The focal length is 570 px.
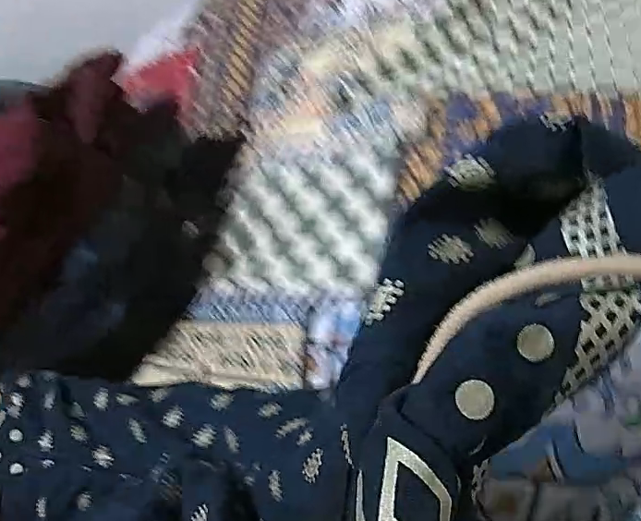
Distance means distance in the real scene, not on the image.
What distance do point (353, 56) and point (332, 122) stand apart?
147 mm

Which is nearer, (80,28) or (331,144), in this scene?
(331,144)

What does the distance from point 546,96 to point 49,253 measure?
12.90 inches

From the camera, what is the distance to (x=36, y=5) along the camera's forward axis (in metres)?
1.34

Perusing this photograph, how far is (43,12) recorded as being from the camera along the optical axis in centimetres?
136.5

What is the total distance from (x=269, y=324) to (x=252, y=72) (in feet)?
1.08

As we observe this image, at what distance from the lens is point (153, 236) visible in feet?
1.25

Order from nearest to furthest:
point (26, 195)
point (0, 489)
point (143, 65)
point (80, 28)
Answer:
point (0, 489) → point (26, 195) → point (143, 65) → point (80, 28)

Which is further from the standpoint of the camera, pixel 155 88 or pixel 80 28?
pixel 80 28

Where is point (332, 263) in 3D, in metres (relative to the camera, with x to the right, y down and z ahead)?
(0.007, 0.002, 0.334)

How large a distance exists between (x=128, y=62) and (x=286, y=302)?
522 mm

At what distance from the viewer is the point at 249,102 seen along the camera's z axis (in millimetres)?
549

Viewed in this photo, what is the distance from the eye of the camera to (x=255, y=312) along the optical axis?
352mm

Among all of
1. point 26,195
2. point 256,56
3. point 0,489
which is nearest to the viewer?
point 0,489

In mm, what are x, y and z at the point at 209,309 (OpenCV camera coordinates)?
(-75, 32, 380)

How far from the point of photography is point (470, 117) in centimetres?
33.4

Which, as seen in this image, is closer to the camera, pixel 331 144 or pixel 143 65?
pixel 331 144

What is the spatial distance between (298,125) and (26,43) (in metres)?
1.46

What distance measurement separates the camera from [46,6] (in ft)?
4.42

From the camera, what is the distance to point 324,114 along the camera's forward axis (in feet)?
1.30

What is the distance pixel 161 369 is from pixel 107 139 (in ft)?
0.54

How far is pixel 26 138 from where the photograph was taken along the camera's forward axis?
0.30 meters

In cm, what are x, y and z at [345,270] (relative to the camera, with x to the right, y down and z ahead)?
(1.5, 0.6, 32.8)
